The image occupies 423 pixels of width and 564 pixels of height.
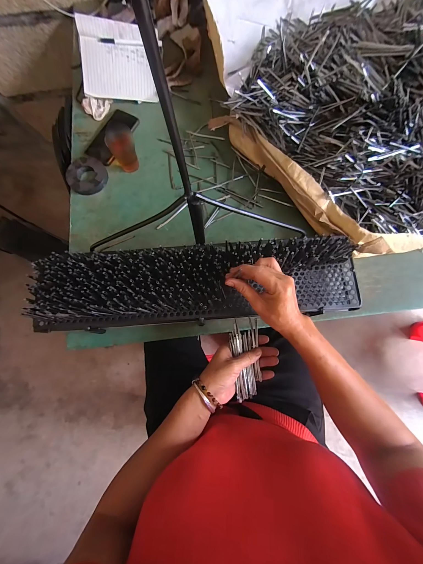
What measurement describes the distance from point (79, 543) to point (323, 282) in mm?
522

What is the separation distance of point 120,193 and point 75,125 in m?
0.26

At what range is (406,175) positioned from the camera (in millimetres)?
441

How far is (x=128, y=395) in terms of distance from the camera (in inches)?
40.57

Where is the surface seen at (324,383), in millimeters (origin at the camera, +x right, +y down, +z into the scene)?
(164, 148, 322)

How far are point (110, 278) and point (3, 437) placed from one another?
1.25m

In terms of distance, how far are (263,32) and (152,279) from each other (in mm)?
826

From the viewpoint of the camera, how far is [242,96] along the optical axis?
49.1 centimetres

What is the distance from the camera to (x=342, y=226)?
18.31 inches

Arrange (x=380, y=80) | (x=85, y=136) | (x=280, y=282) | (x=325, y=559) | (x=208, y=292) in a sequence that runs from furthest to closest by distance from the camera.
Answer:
(x=85, y=136), (x=380, y=80), (x=208, y=292), (x=280, y=282), (x=325, y=559)

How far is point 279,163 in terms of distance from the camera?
49.3cm

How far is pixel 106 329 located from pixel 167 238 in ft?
0.81

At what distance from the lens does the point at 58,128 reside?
602 millimetres

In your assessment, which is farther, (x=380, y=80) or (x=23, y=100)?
(x=23, y=100)

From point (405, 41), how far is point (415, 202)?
328 millimetres

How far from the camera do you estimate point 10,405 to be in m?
1.01

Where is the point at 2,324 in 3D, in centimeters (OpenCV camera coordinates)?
(-105.4, 21.5, 111.1)

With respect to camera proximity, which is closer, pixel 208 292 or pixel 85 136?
pixel 208 292

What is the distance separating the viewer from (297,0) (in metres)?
0.68

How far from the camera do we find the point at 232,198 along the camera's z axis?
0.55m

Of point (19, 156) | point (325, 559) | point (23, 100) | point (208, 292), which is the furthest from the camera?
point (19, 156)

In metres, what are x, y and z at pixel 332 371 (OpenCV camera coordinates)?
(0.169, 0.125, 0.309)

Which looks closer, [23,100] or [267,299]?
[267,299]
